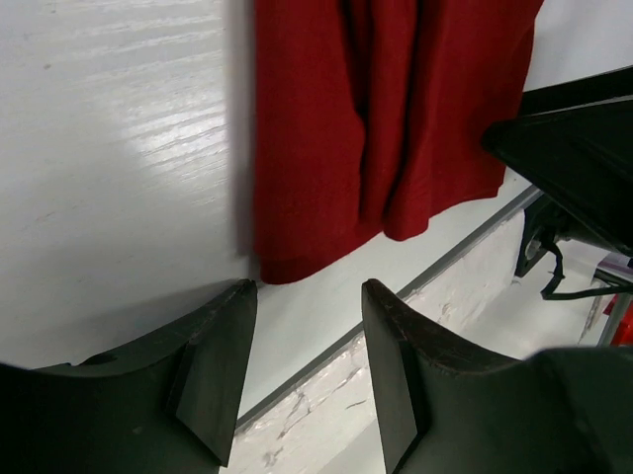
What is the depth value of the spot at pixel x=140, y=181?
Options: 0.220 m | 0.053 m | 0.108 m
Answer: 0.108 m
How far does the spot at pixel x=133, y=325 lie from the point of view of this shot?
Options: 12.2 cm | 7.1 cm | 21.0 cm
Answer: 12.2 cm
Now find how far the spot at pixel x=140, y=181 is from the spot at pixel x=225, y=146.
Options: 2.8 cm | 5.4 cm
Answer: 2.8 cm
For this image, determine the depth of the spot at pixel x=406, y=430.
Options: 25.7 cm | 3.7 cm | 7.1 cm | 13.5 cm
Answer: 7.1 cm
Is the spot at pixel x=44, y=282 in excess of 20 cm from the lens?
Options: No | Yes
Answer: No
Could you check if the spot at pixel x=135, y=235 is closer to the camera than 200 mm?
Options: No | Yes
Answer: Yes
